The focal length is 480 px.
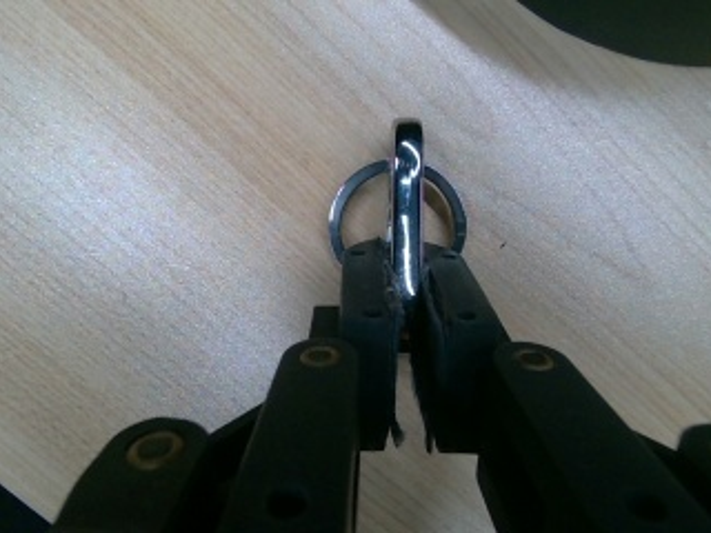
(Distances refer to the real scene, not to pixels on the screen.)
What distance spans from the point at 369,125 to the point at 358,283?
0.142 feet

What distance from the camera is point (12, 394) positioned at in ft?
0.36

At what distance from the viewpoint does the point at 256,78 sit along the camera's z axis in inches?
4.22

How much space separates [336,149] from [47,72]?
66 mm

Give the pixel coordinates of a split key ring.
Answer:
(401, 212)

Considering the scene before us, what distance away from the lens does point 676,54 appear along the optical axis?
0.10m

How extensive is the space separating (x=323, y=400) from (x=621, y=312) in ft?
0.27

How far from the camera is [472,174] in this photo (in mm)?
109

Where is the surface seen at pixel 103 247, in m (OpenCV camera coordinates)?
(-0.057, -0.004, 0.109)

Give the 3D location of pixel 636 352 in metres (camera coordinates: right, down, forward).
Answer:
(0.066, 0.020, 0.112)

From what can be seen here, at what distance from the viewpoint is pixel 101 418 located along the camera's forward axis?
0.11m

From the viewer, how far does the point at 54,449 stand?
0.366 ft

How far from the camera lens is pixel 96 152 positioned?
0.354 ft

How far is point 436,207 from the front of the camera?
10.9 cm
